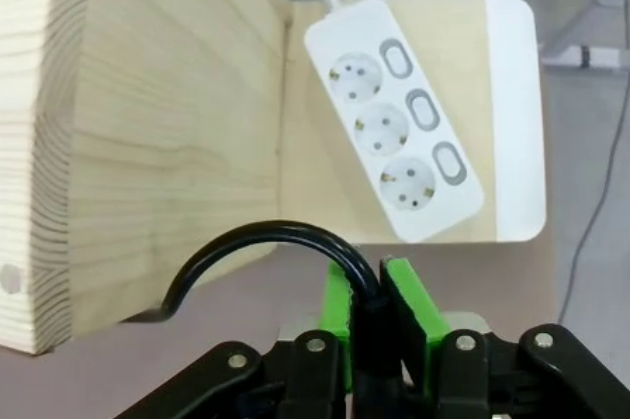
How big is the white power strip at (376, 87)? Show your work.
Actual size ≈ 17.4 cm
Edge pixels: (337, 8), (447, 227)
Size in pixels = √((447 − 337)² + (227 − 8)²) = 245 px
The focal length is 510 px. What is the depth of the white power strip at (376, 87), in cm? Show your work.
Depth = focal length × actual size / size in pixels = 510 × 17.4 / 245 = 36.2 cm
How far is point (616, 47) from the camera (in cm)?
131.2
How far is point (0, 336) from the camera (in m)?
0.100
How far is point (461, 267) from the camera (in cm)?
42.8
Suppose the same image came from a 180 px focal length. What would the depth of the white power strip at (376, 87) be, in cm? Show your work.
Depth = focal length × actual size / size in pixels = 180 × 17.4 / 245 = 12.8 cm
